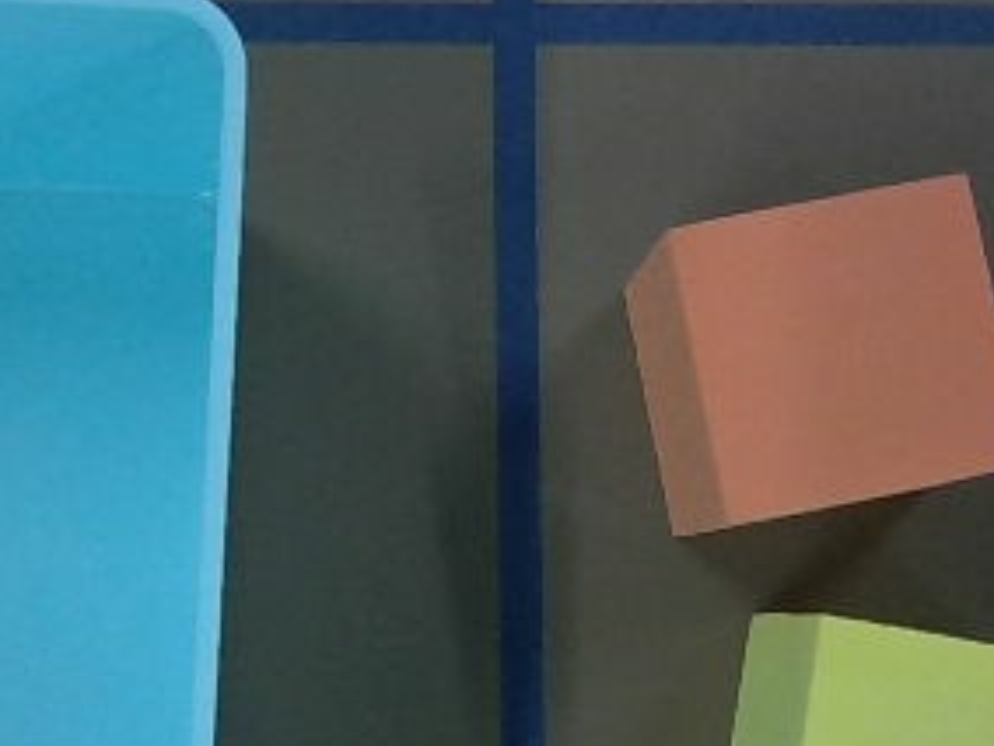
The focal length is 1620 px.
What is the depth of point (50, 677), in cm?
36.8
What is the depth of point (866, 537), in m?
0.380
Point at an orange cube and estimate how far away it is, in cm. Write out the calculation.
Location: (827, 348)
Endpoints: (790, 206), (853, 504)
Apparent size = sqrt((853 - 790)^2 + (504 - 206)^2) = 305 px
Real size ≈ 6.1 cm
Distance from the camera = focal length * real size / apparent size = 1620 * 6.1 / 305 = 32.4 cm
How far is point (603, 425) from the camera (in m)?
0.380
